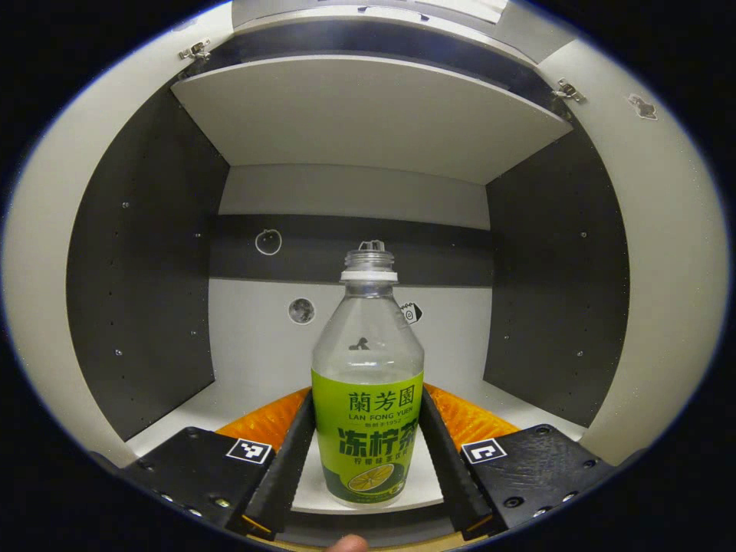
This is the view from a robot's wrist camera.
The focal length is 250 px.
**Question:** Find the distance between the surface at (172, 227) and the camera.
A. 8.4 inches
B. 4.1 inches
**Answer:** A

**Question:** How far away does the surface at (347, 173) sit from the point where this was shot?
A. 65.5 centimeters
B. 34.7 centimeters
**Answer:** B

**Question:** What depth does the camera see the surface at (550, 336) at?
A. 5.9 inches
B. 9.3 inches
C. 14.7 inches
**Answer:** B

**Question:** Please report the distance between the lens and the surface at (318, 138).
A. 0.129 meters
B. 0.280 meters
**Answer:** B

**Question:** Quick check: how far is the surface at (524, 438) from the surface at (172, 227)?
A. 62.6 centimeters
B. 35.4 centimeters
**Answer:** B

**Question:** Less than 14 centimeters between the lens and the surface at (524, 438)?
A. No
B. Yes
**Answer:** B

